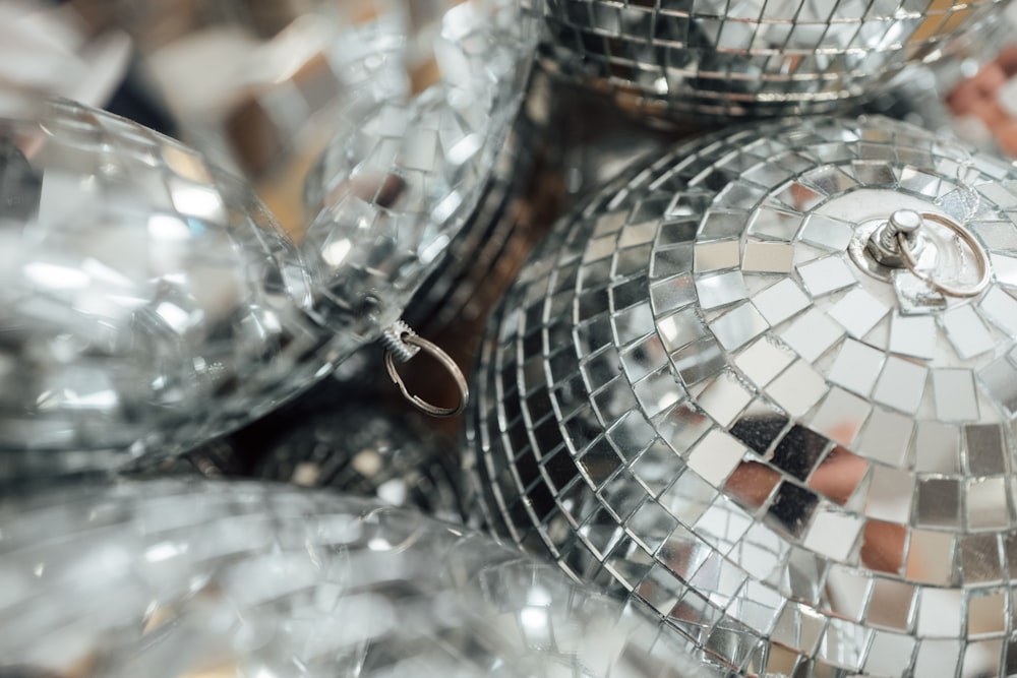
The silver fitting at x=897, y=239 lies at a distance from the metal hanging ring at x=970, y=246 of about 1.5 cm.
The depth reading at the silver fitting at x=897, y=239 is 20.4 cm.
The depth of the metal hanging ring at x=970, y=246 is 20.9 cm.
